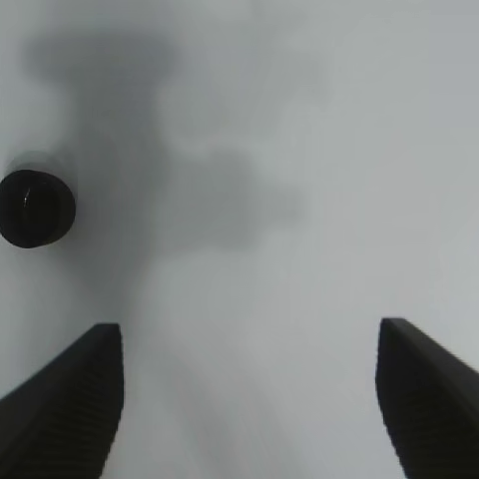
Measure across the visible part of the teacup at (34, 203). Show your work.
Physical size: about 5.0 cm
Opposite edges: (34, 171), (34, 247)
Size in pixels = 247 - 171 = 76 px
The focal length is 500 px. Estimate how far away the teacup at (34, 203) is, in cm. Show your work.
Depth = focal length * physical size / size in pixels = 500 * 5.0 / 76 = 32.9 cm
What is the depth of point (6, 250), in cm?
36.1
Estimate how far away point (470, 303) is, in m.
0.303
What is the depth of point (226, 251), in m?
0.332
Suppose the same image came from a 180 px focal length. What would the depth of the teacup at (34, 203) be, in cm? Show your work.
Depth = focal length * physical size / size in pixels = 180 * 5.0 / 76 = 11.8 cm
